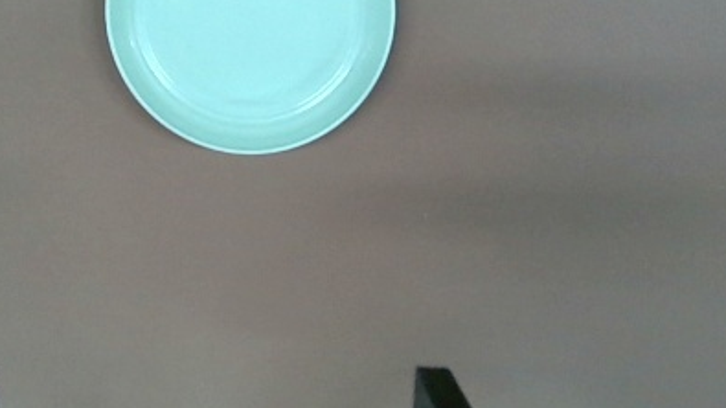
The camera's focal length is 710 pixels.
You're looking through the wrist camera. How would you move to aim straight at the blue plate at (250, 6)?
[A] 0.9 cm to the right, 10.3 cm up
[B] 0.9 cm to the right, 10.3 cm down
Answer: A
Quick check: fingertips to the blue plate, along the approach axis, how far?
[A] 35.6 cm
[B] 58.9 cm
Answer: A
